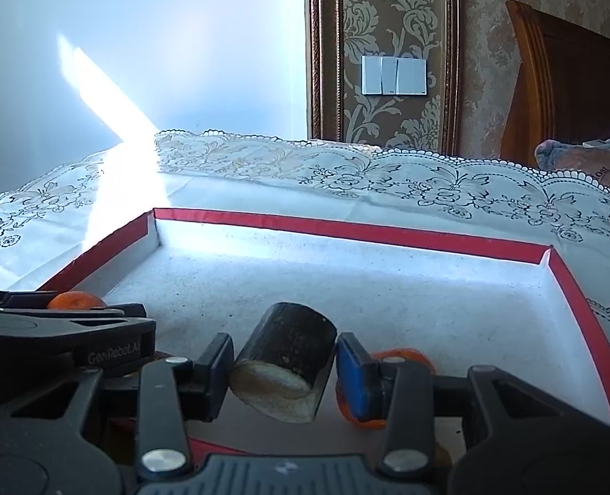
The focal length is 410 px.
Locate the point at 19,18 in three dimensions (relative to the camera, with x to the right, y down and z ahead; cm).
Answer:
(-59.9, -48.7, 61.8)

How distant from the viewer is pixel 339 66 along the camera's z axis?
32.34 inches

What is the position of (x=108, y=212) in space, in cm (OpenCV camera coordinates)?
(-20.8, -3.7, 40.3)

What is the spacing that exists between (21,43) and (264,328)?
2.964 ft

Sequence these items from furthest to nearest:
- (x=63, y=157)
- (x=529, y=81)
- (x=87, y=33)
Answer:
(x=529, y=81) > (x=63, y=157) > (x=87, y=33)

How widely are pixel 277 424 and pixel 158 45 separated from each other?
82.2 cm

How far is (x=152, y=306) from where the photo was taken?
25.9 cm

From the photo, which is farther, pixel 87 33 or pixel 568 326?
pixel 87 33

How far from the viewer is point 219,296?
0.890ft

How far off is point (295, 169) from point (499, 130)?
879 millimetres

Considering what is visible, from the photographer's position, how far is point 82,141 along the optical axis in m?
0.791

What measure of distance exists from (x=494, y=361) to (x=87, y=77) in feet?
2.887

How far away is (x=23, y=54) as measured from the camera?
0.657 m

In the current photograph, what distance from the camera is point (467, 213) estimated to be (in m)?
0.398

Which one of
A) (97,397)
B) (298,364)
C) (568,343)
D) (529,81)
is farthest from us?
(529,81)

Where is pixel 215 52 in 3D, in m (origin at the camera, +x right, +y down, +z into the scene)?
(-0.187, -0.415, 0.797)

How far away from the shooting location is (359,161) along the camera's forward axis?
1.820 ft

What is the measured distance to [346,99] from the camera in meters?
0.867

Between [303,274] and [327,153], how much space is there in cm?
33.3

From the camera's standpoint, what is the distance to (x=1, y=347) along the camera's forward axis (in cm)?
8.2

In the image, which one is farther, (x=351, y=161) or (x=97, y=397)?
(x=351, y=161)

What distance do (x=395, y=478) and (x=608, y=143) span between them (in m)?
1.493

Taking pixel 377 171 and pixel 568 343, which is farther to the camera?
pixel 377 171
